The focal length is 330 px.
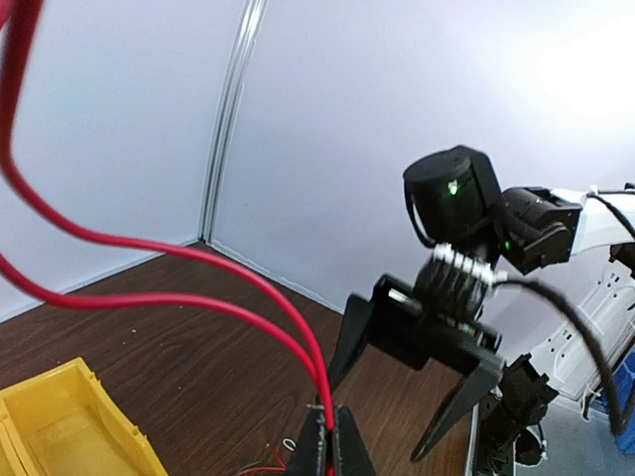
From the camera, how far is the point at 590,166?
46.0 centimetres

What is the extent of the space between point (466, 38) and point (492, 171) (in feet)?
1.34

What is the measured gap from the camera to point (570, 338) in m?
0.36

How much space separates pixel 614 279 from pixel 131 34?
0.83 meters

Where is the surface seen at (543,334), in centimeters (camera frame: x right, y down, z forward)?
(45.2, 18.0, 57.9)

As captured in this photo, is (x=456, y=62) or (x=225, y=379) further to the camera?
(x=456, y=62)

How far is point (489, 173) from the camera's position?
0.829 ft

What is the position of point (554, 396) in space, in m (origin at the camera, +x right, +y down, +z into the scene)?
(0.322, 0.209, 0.364)

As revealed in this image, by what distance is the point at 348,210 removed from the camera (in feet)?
2.23

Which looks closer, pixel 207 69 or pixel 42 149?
pixel 42 149

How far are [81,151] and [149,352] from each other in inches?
13.75

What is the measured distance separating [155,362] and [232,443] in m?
0.17

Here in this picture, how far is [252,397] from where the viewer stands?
0.43 m

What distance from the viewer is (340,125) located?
0.64 m

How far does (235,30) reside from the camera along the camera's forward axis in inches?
24.71

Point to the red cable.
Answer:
(200, 253)

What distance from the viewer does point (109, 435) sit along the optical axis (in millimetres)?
293

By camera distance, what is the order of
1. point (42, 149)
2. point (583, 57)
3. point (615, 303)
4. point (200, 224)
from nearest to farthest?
point (615, 303) < point (42, 149) < point (583, 57) < point (200, 224)
